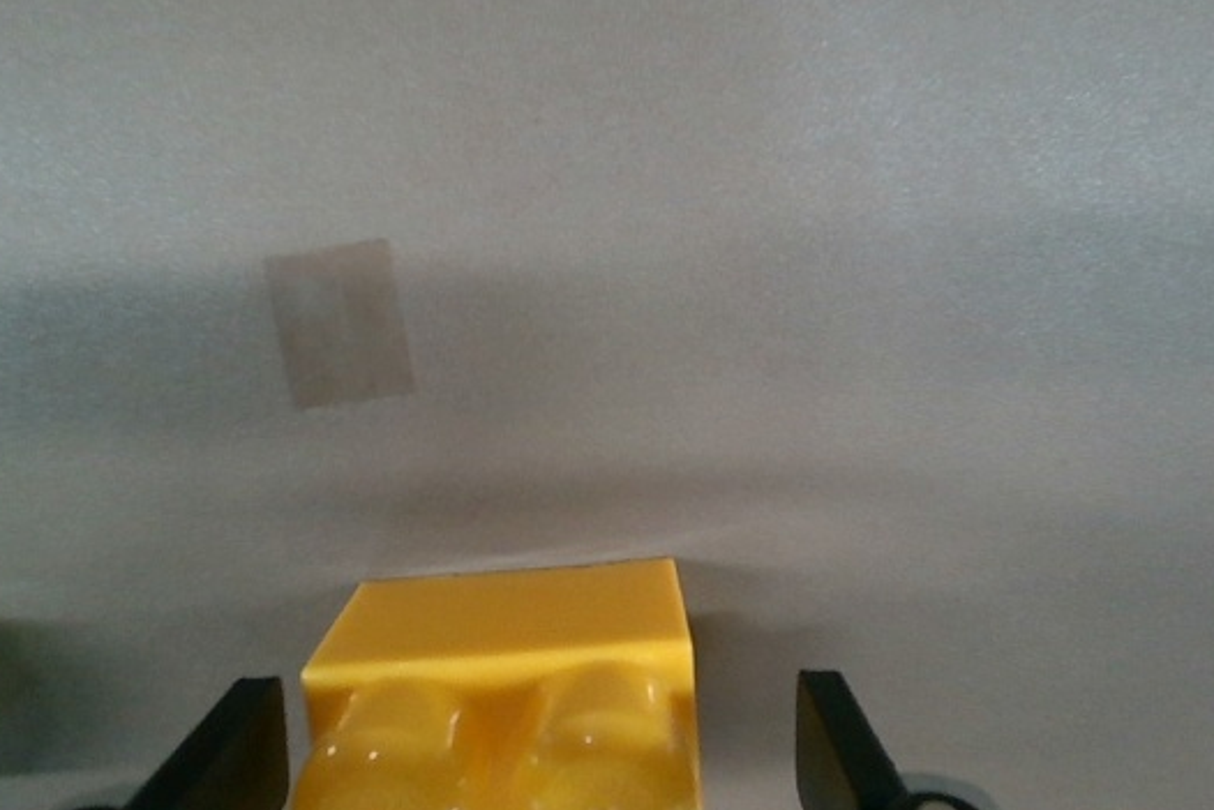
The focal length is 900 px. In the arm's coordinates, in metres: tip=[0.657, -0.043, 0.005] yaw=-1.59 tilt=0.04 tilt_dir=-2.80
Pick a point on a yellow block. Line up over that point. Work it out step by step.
Yellow block: at (483, 702)
Spot straight below the gripper: (544, 694)
Error right in the image ≈ -0.009 m
Error up in the image ≈ 0.008 m
Image right, in the arm's axes = (cos(yaw), sin(yaw)) = (cos(-1.59), sin(-1.59)) = (-0.019, -1.000)
Image up, in the arm's axes = (-sin(yaw), cos(yaw)) = (1.000, -0.019)
Move = error right * image right + error up * image up = -0.009 * (-0.019, -1.000) + 0.008 * (1.000, -0.019) = (0.008, 0.009) m
Goal = tip + move = (0.657, -0.043) + (0.008, 0.009) = (0.665, -0.034) m
Distance to move = sqrt(0.008^2 + 0.009^2) = 0.012 m
Lined up before the move (within 0.02 m)? 0.012 < 0.02, so yes
